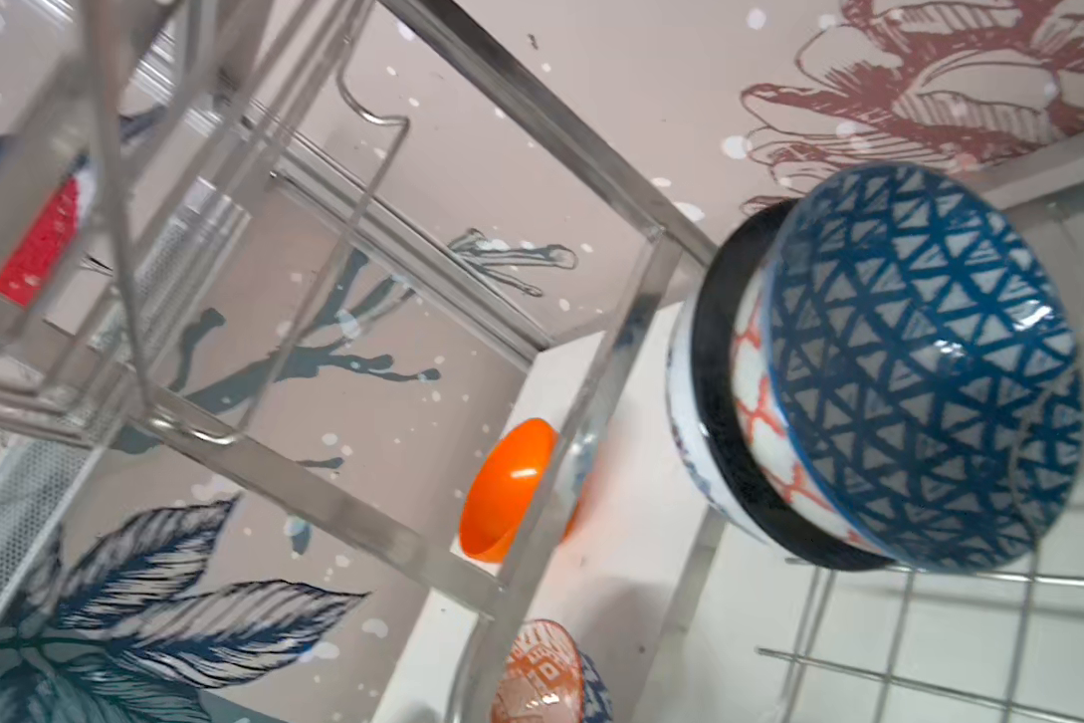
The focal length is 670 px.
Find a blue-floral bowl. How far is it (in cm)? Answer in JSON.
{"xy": [924, 375], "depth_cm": 24.2}
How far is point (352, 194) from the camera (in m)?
0.690
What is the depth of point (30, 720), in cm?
57.8
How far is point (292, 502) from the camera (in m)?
0.200
